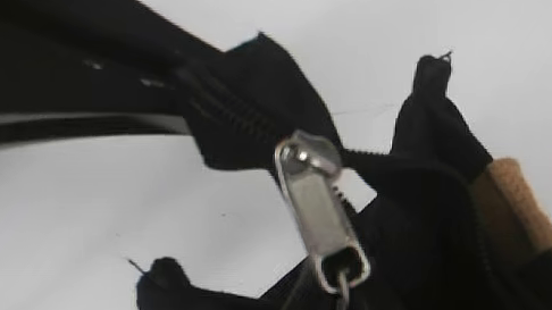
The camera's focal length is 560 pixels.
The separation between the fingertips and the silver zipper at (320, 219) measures 0.023 meters.
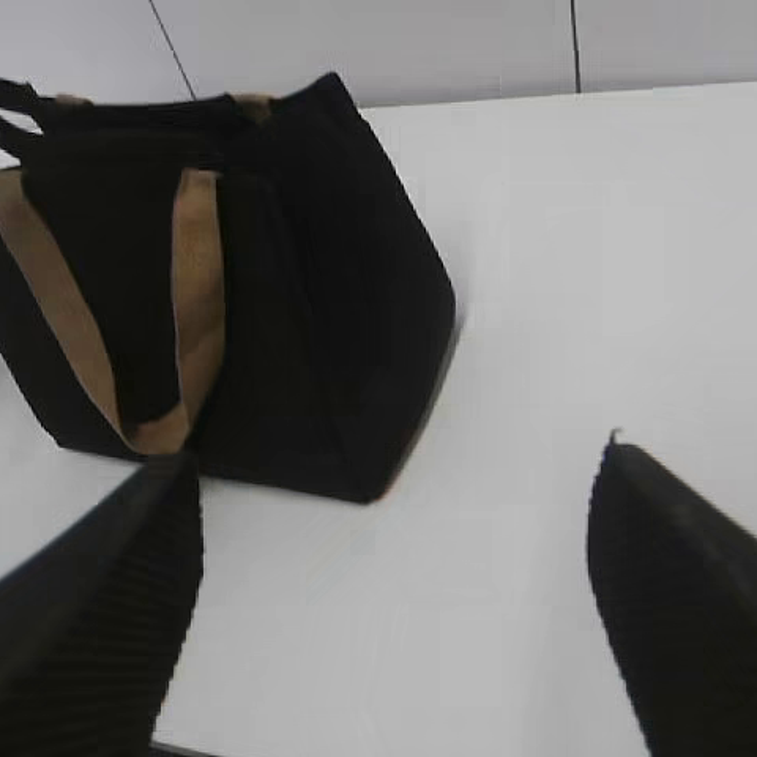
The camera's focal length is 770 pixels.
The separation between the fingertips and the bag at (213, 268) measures 0.259 meters.
